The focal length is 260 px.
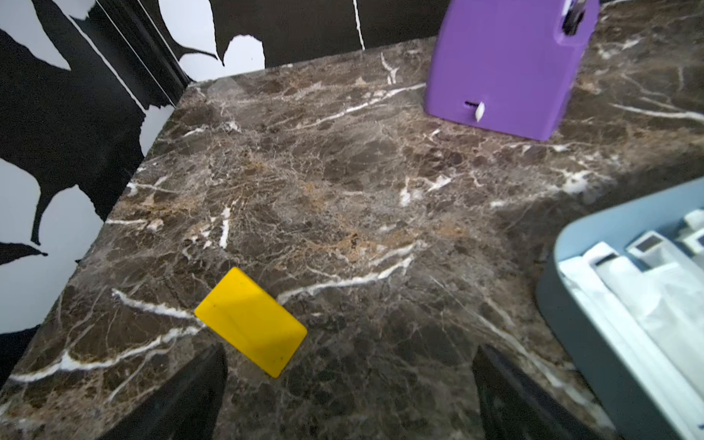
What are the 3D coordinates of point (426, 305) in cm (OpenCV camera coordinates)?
(4.4, 4.7, 15.5)

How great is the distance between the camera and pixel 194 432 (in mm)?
81

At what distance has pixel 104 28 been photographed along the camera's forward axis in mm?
291

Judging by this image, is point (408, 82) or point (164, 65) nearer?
point (408, 82)

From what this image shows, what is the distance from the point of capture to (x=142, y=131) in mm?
331

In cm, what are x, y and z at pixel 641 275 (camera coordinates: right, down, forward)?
(14.2, 2.5, 13.2)

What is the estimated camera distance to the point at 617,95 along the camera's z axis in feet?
0.729

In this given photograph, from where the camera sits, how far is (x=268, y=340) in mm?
143

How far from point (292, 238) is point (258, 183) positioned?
71 millimetres

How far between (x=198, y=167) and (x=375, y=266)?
0.695 ft

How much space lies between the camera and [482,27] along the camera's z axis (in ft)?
0.586

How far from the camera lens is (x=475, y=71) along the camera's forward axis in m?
0.198

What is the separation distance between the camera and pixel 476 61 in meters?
0.193

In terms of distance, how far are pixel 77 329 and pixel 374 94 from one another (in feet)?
1.045

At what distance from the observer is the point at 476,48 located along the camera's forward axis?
18.8 centimetres

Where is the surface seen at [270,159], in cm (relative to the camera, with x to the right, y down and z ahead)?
(-8.1, -5.6, 24.8)

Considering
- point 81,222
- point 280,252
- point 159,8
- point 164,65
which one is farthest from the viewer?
point 164,65

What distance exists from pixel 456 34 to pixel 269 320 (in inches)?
8.90

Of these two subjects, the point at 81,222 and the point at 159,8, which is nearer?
the point at 81,222

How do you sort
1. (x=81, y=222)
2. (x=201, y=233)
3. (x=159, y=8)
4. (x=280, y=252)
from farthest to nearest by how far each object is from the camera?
(x=159, y=8) → (x=81, y=222) → (x=201, y=233) → (x=280, y=252)

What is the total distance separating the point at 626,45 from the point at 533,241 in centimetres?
25.2

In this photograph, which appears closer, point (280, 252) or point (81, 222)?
point (280, 252)

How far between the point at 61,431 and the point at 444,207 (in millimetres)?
269
